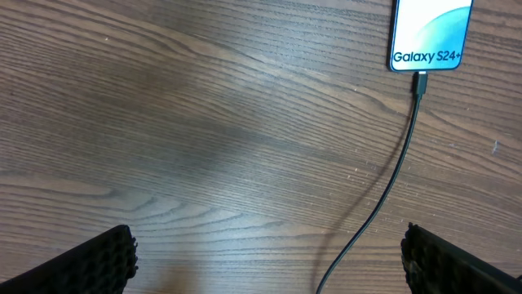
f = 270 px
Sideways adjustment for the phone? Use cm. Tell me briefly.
About 15.8 centimetres right.
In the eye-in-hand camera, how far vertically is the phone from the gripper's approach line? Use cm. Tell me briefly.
7.1 centimetres up in the wrist view.
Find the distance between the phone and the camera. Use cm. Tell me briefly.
24.5 centimetres from the camera.
